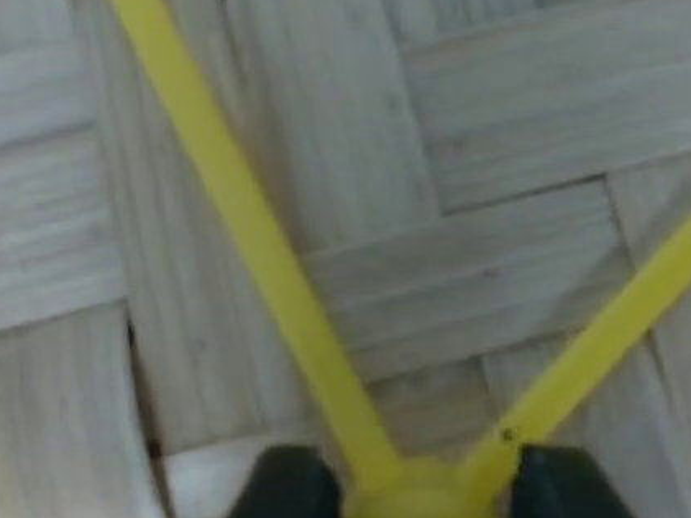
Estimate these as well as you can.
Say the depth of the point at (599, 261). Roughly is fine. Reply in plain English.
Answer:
The point at (599, 261) lies at roughly 5 inches from the camera.
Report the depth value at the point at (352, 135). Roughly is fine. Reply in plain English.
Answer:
The camera is separated from the point at (352, 135) by 5 inches.
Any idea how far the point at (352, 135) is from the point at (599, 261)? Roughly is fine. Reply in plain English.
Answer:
Between the point at (352, 135) and the point at (599, 261), the distance is 1 inch.
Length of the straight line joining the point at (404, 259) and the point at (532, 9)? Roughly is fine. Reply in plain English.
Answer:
The straight-line distance between the point at (404, 259) and the point at (532, 9) is 1 inch.
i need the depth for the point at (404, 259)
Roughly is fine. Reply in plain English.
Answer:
Relative to the camera, the point at (404, 259) sits at a depth of 5 inches.
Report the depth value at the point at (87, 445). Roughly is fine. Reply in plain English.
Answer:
In this image, the depth of the point at (87, 445) is roughly 5 inches.
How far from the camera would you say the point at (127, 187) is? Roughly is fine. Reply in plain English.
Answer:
In this image, the depth of the point at (127, 187) is roughly 5 inches.
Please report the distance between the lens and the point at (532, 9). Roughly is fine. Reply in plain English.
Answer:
The depth of the point at (532, 9) is 5 inches.
